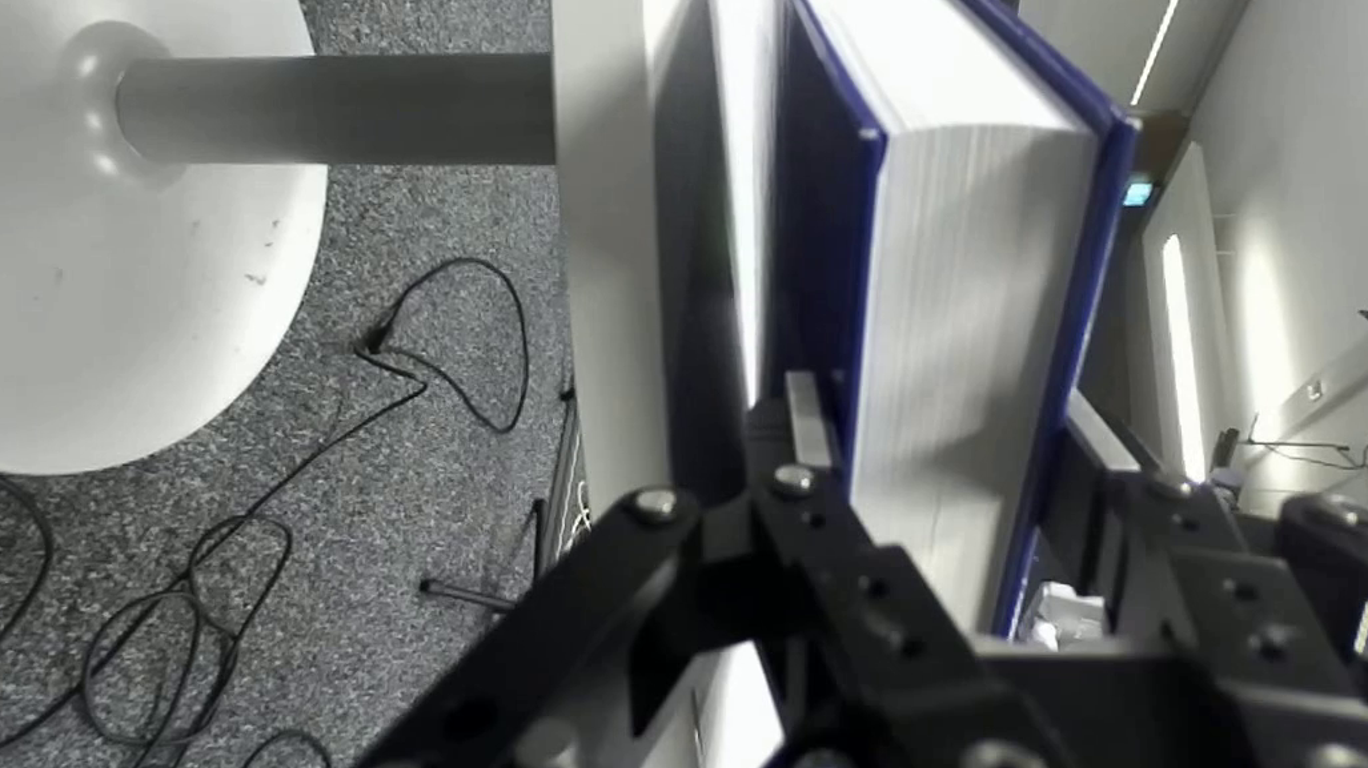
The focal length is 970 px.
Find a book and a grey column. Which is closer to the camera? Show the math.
Book: pixel (925, 144), depth ≈ 12.9 cm
Grey column: pixel (339, 111), depth ≈ 76.3 cm
Depths: 12.9 < 76.3
Closer to the camera: book
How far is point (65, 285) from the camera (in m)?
0.76
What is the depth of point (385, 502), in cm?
129.5
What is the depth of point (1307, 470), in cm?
380.7
